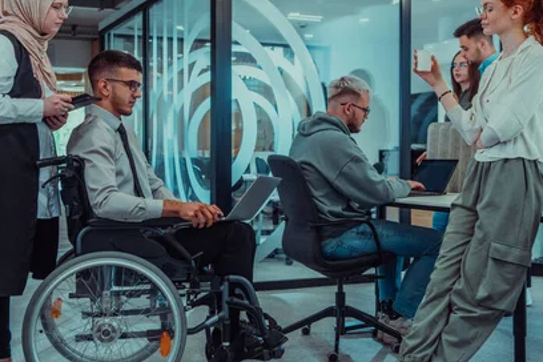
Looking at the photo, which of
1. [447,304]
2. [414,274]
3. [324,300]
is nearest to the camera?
[447,304]

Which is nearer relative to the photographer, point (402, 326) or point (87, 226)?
point (87, 226)

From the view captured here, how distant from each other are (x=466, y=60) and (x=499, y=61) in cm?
130

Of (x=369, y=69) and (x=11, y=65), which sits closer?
(x=11, y=65)

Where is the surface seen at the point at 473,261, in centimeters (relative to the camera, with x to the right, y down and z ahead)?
(65, 26, 242)

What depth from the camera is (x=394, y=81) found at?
5.60 meters

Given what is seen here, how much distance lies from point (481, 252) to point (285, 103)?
121 inches

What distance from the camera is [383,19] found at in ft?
18.2

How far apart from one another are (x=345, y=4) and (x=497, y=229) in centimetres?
341

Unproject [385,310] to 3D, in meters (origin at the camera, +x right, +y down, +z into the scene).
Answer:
(0.56, 0.63, 3.71)

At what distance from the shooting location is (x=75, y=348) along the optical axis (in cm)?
277

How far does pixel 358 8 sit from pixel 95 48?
366 inches

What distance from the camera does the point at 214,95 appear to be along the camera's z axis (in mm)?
5065

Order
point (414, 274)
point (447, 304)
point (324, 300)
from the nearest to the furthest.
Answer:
point (447, 304) → point (414, 274) → point (324, 300)

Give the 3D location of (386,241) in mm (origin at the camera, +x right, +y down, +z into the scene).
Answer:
(493, 259, 3233)

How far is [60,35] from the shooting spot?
1327cm

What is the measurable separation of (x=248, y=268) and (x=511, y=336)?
1.61 meters

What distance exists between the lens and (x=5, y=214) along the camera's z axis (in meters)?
2.52

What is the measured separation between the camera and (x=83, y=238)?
2.63 meters

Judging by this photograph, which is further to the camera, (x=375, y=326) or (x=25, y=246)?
(x=375, y=326)

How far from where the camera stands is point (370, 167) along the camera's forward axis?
3.18 m

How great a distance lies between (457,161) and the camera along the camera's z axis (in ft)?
11.7

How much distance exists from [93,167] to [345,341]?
5.26 feet
